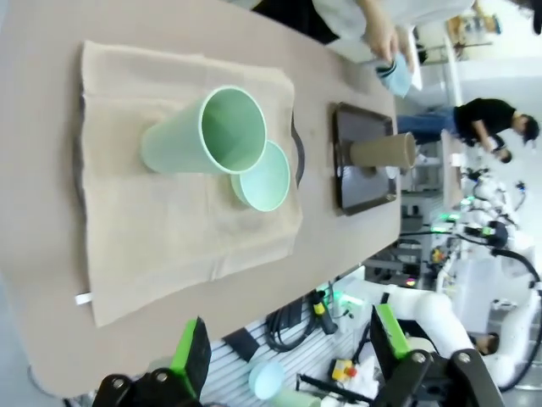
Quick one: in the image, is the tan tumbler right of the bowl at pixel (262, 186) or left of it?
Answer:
Right.
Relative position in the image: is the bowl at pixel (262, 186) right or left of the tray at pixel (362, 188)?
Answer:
Left.
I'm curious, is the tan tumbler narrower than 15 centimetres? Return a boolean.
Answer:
True
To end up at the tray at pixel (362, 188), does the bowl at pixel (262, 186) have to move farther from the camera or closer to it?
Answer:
Farther.
